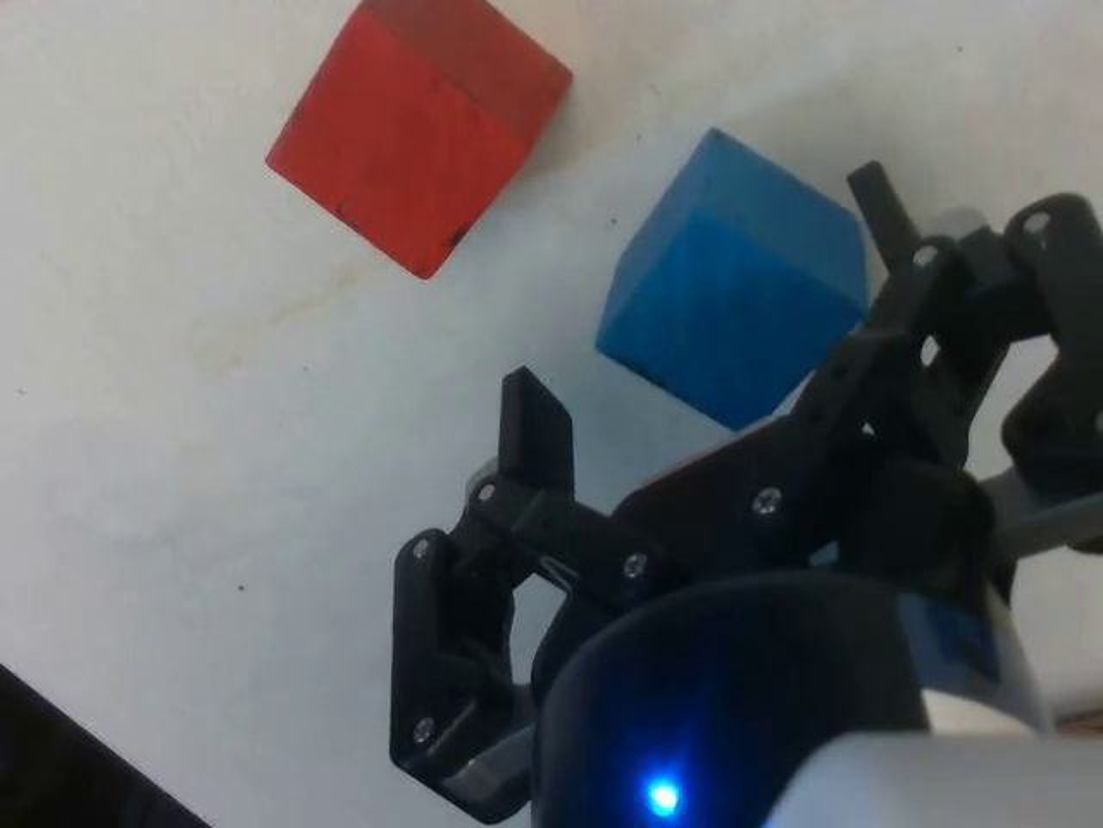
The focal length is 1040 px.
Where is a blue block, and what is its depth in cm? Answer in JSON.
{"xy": [736, 288], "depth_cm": 25.0}
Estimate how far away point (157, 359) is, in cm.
37.3
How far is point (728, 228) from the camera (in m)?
0.243
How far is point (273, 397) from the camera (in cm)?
37.3
